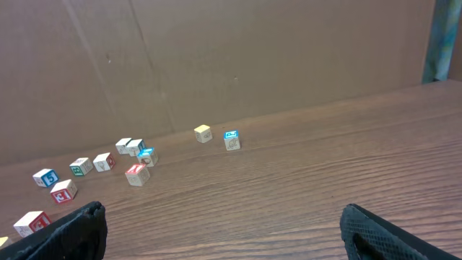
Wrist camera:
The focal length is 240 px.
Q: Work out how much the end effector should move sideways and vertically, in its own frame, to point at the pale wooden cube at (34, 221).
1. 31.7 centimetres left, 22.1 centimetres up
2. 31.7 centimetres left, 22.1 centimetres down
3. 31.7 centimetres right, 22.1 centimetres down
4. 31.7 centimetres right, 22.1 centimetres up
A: 2. 31.7 centimetres left, 22.1 centimetres down
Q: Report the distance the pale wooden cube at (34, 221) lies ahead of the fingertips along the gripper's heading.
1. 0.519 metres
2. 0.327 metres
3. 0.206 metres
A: 3. 0.206 metres
